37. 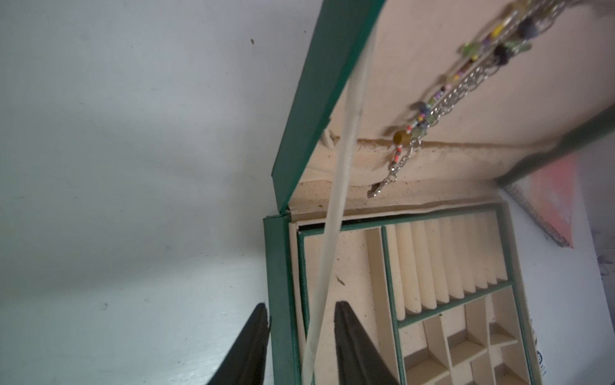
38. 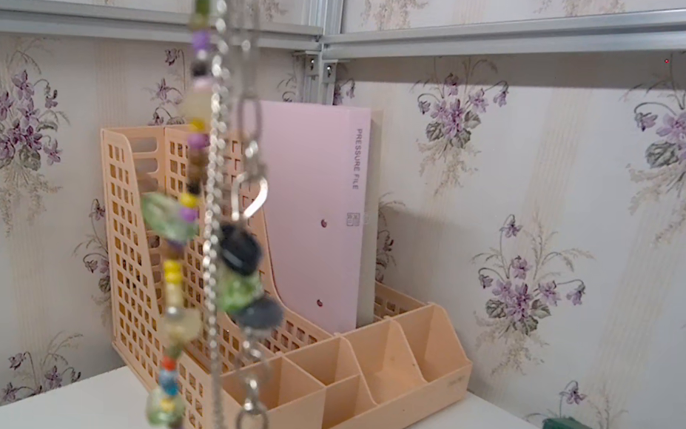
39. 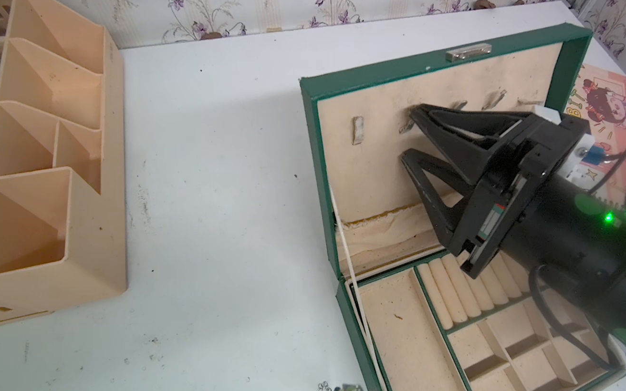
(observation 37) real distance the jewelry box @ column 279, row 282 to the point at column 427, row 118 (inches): 4.9
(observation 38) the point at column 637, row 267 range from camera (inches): 23.1
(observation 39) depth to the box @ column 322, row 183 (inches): 9.3
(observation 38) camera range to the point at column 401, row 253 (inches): 29.6
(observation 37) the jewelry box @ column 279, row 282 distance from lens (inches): 5.6
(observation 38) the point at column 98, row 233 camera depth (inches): 22.7
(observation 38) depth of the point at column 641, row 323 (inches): 22.9
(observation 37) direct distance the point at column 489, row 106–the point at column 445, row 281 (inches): 5.0
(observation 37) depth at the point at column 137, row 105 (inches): 6.3
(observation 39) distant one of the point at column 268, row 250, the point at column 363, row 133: point at column 268, row 250
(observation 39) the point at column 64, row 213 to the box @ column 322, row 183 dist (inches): 10.9
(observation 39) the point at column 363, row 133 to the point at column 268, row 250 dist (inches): 7.6
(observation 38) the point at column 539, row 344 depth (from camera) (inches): 25.2
